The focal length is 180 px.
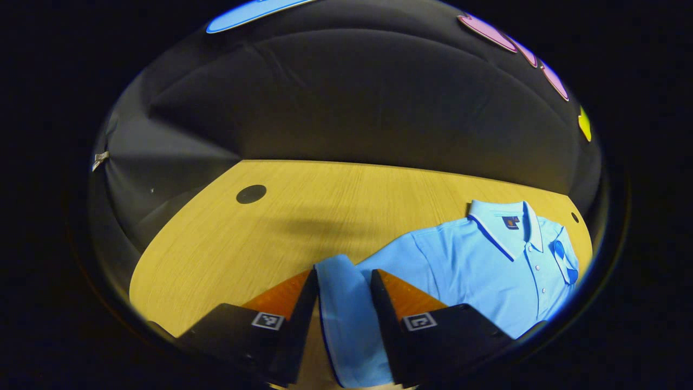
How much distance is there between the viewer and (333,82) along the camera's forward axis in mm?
175

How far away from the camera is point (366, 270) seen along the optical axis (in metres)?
0.157

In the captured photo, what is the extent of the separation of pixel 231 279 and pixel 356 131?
0.895 ft

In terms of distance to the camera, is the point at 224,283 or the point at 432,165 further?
the point at 432,165

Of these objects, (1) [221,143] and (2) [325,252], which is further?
(1) [221,143]

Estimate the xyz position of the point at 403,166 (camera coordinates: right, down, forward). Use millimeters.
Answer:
(92, -64, 292)

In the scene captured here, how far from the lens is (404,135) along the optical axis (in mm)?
234

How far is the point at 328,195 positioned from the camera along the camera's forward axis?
24.9cm

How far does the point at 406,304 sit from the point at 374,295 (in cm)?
4.1

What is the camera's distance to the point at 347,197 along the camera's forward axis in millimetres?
247

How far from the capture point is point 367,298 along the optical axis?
0.404 feet

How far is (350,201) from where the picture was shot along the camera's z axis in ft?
0.793

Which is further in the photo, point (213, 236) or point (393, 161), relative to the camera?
point (393, 161)

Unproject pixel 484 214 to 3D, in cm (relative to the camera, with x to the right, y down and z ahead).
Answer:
(19.9, 2.7, 20.3)

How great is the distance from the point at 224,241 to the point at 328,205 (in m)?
0.151

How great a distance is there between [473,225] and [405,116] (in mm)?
195

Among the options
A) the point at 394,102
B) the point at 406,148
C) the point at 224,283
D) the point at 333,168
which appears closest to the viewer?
the point at 224,283

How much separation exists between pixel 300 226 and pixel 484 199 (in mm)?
310

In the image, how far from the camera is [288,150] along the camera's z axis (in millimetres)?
292

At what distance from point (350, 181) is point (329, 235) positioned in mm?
111

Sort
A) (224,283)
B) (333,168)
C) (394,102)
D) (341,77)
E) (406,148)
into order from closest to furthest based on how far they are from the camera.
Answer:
(224,283)
(341,77)
(394,102)
(406,148)
(333,168)

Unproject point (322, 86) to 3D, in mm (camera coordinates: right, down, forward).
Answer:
(-36, -165, 182)

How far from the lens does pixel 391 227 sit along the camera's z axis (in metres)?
0.208
